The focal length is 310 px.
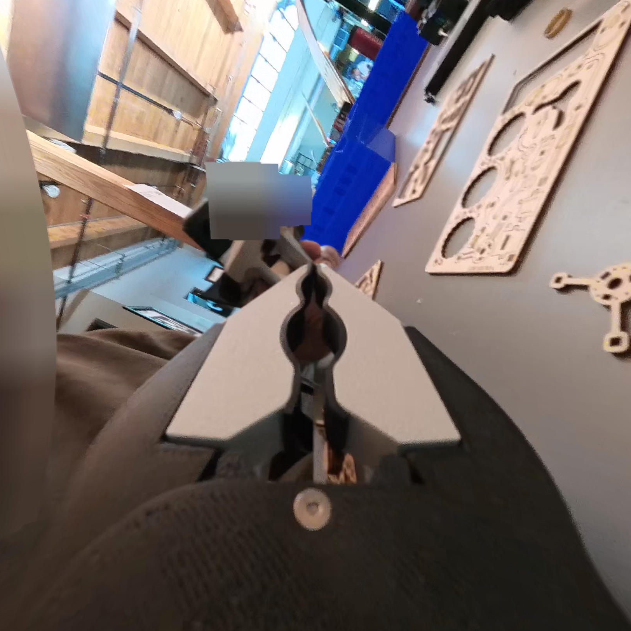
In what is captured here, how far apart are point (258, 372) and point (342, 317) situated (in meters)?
0.033

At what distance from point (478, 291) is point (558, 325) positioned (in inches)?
2.28

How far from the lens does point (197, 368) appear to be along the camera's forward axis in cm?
8.1

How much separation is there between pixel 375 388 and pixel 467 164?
264mm

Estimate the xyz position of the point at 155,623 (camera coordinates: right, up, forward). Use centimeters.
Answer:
(-2.0, -3.8, 4.2)

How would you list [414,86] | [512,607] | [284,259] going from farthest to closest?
[414,86] → [284,259] → [512,607]

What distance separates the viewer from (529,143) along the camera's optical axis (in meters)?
0.188

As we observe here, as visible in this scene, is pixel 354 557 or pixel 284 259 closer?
pixel 354 557

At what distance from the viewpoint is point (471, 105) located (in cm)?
31.0

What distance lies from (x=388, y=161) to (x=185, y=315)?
4508mm

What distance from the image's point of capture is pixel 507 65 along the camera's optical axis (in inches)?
10.58

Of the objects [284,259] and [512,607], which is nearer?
[512,607]

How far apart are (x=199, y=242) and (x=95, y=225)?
5.001 metres

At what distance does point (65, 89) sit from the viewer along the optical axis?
1918 mm

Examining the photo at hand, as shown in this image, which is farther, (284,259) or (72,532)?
(284,259)

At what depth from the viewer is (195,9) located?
410.3 centimetres

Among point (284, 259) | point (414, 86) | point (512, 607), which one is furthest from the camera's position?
point (414, 86)

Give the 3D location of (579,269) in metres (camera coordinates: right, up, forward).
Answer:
(0.106, 0.019, 0.125)

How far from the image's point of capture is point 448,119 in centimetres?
35.2

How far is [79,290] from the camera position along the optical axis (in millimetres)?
3947

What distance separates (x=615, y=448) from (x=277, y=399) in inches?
3.89

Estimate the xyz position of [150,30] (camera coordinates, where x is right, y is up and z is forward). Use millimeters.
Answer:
(-1993, 3429, 3497)

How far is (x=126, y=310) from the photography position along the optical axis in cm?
104.5
